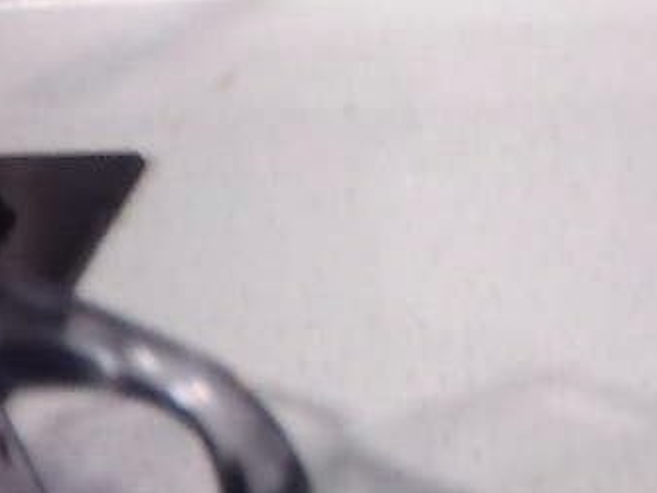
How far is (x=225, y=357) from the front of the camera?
199 mm

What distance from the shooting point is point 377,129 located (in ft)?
0.851

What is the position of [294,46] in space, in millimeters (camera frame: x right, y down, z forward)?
(-11, -68, 309)

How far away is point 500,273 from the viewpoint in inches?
7.98

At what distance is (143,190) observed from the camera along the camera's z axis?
0.256 meters

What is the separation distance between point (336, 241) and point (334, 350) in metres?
0.037

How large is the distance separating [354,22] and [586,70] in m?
0.089

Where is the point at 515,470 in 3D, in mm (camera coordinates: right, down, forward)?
(34, 41, 161)

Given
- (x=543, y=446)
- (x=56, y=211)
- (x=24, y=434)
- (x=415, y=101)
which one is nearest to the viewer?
(x=543, y=446)

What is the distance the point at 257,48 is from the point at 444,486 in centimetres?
19.2

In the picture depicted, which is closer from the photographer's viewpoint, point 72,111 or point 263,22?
point 72,111

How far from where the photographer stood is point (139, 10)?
34.9 centimetres

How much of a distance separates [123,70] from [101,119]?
32mm

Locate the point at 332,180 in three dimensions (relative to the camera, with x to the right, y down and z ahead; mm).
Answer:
(1, -18, 244)

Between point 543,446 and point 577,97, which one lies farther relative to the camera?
point 577,97

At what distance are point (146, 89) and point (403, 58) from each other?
0.083 meters

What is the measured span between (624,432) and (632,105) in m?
0.117

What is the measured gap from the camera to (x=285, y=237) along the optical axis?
0.228 meters

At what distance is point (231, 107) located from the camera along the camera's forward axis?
28.3cm

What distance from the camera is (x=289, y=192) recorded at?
0.798 ft

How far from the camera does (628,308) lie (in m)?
0.187

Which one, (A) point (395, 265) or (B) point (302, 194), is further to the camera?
(B) point (302, 194)

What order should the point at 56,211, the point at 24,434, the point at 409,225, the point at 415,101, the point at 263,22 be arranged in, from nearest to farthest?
1. the point at 24,434
2. the point at 409,225
3. the point at 56,211
4. the point at 415,101
5. the point at 263,22
